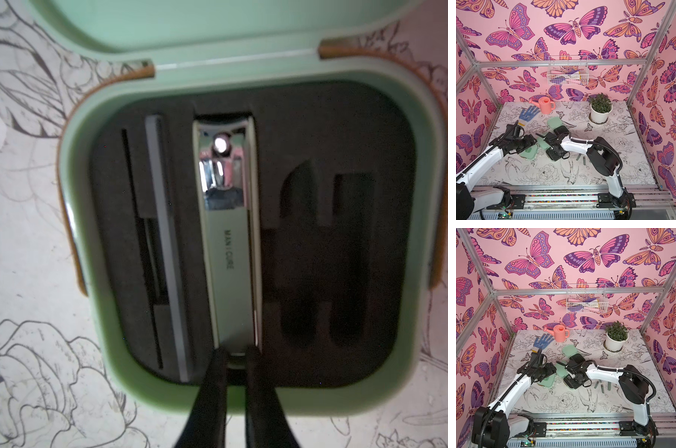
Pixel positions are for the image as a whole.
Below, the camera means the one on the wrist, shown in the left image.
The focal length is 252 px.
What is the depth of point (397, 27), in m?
0.075
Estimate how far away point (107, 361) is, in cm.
9.2
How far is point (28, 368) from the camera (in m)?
0.119
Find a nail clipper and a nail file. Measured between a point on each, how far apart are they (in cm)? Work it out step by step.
Nail clipper: pixel (228, 240), depth: about 8.2 cm
Nail file: pixel (165, 248), depth: about 8.4 cm
Gap across the image: about 2.1 cm
Depth gap = 8.4 - 8.2 = 0.2 cm
Straight-line distance = sqrt(gap across the image^2 + depth gap^2) = sqrt(2.1^2 + 0.2^2) = 2.1 cm
